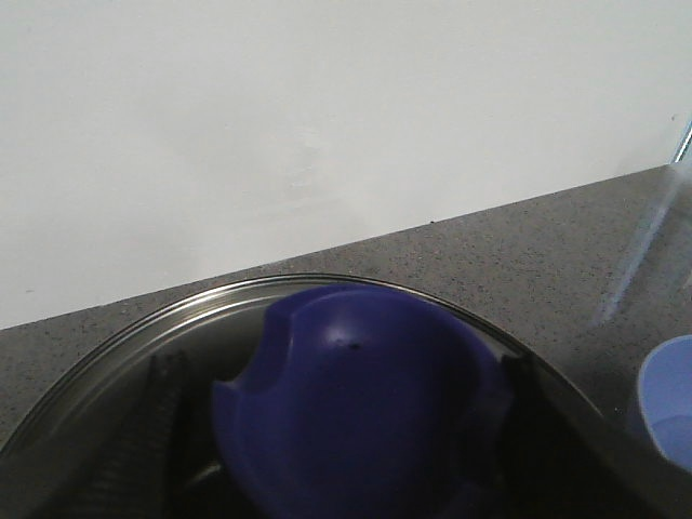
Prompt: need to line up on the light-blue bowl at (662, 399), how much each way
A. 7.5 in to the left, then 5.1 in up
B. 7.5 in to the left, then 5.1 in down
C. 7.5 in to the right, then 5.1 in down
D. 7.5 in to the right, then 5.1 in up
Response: C. 7.5 in to the right, then 5.1 in down

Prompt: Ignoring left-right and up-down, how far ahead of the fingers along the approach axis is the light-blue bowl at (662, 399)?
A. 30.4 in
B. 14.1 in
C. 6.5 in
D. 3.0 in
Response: C. 6.5 in

